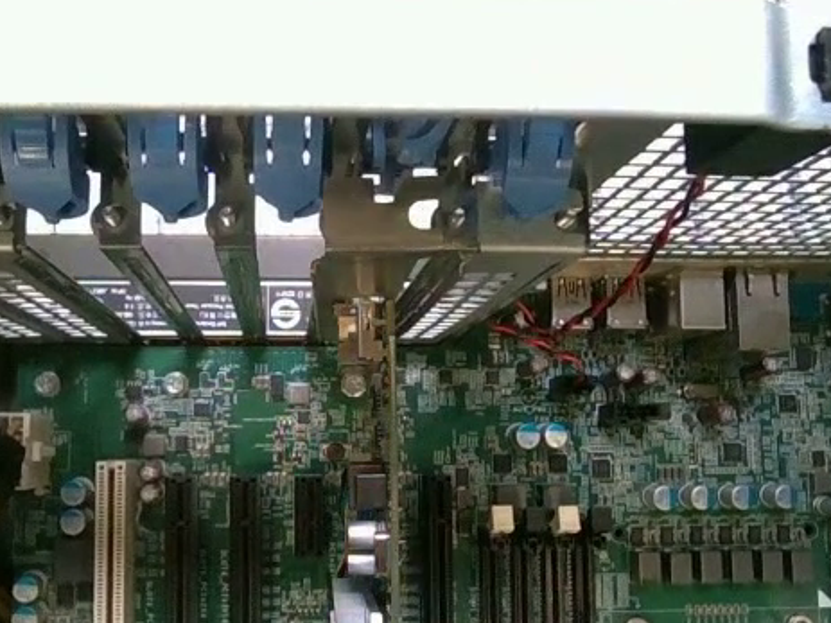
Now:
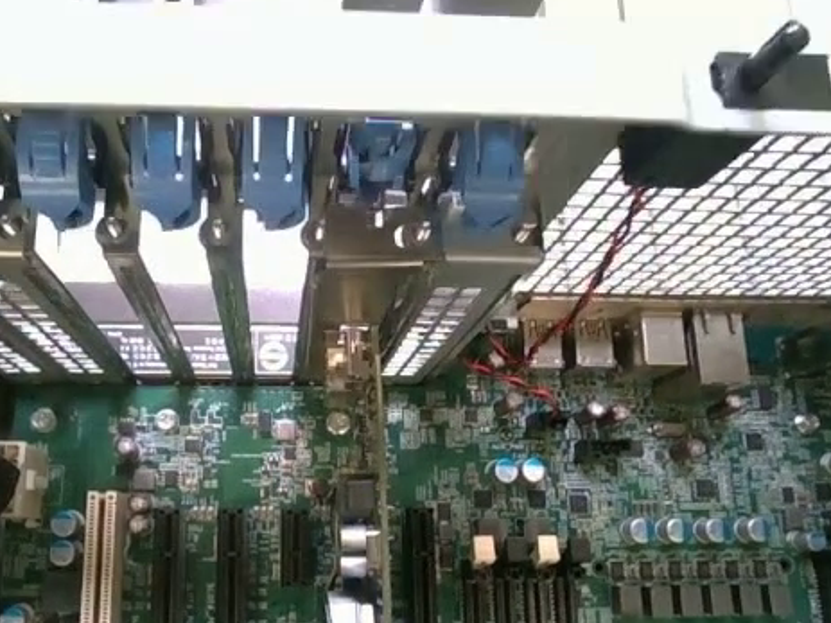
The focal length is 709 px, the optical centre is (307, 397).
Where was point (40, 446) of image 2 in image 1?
[45, 411]
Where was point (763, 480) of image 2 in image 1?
[794, 443]
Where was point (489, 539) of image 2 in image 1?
[508, 508]
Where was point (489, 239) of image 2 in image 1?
[529, 227]
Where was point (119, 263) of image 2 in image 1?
[119, 254]
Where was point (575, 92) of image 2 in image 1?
[647, 85]
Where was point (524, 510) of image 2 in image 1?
[545, 475]
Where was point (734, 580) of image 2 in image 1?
[757, 546]
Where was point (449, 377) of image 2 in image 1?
[470, 336]
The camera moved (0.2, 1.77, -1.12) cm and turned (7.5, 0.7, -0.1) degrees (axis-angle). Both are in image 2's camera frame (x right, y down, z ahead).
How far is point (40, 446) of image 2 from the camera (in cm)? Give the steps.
In image 1: (45, 411)
Lens distortion: small
Corrected for the turn = (45, 411) rotated by (-7.5, -0.7, 0.1) degrees = (32, 504)
Shift in y = 504 − 446 = 58 px
Pixels from centre = 504 − 397 = 107 px
Depth = (focal length × move down − pixels from centre × move ahead) / shift = (709 × 1.77 − 107 × (-1.12)) / 58 = (1254.93 − (-119.84)) / 58 = 1374.77 / 58 = 23.7 cm
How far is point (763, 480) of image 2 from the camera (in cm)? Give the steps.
In image 1: (794, 443)
Lens distortion: small
Corrected for the turn = (794, 443) rotated by (-7.5, -0.7, 0.1) degrees = (789, 538)
Shift in y = 538 − 480 = 58 px
Pixels from centre = 538 − 397 = 141 px
Depth = (focal length × move down − pixels from centre × move ahead) / shift = (709 × 1.77 − 141 × (-1.12)) / 58 = (1254.93 − (-157.92)) / 58 = 1412.85 / 58 = 24.4 cm
